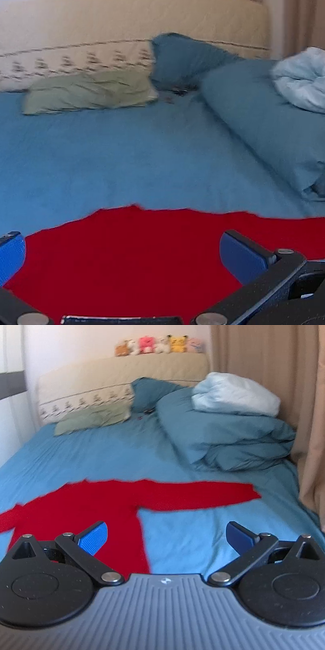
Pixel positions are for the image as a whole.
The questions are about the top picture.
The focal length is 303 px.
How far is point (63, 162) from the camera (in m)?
0.950
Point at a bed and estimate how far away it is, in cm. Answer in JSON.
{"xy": [85, 160], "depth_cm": 95.5}
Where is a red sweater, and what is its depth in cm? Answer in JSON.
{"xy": [126, 260], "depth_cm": 55.2}
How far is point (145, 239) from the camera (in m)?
0.607
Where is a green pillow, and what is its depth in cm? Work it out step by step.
Pixel: (88, 91)
Edges: (25, 96), (153, 85)
Apparent size = √((153 − 25)² + (96 − 85)²) = 128 px
True size ≈ 63.0 cm
Distance = focal length × true size ÷ apparent size = 303 × 63.0 ÷ 128 = 149.1 cm
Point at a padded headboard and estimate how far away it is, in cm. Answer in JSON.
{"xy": [126, 34], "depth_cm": 160.0}
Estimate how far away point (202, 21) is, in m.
1.597
